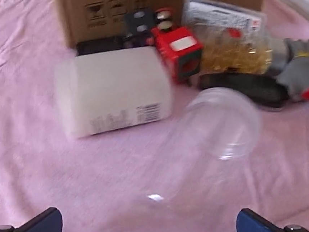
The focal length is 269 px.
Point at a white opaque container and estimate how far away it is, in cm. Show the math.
Location: (117, 92)
Edge pixels: (56, 102), (169, 77)
Apparent size = sqrt((169 - 56)^2 + (102 - 77)^2) = 116 px
Real size: about 8.3 cm
Distance = focal length * real size / apparent size = 269 * 8.3 / 116 = 19.2 cm
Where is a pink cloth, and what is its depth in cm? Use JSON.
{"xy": [9, 139], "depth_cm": 20.7}
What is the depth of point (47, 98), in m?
0.236
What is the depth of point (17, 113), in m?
0.225
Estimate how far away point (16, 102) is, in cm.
23.3
